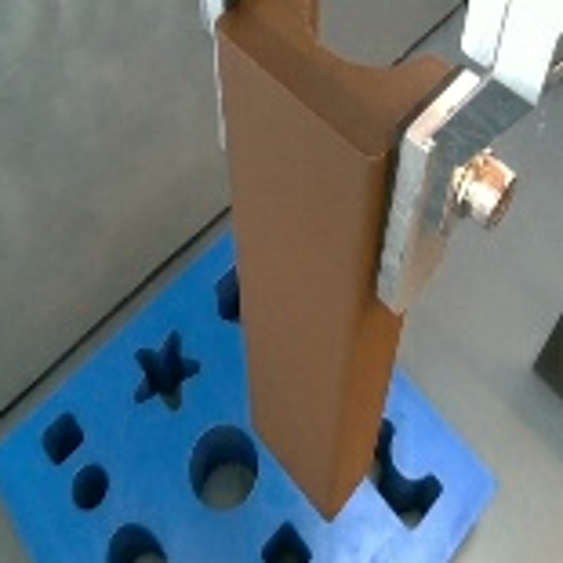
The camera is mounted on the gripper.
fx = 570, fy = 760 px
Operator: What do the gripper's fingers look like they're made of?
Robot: Metal, by the look of it
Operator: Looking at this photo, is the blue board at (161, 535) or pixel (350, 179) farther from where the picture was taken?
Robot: The blue board at (161, 535).
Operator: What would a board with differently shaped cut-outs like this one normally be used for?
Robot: It is normally used for fitting matching shaped pieces into the holes.
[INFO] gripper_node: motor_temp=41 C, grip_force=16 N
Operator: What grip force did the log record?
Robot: 16 N
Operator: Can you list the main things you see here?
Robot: A brown block, a blue board with shaped holes, metal gripper fingers and a bolt
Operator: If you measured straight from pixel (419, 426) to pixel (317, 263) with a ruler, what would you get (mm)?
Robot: 250 millimetres.
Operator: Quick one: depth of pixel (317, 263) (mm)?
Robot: 141 millimetres.
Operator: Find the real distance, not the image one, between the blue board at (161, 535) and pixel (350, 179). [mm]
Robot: 269 millimetres.
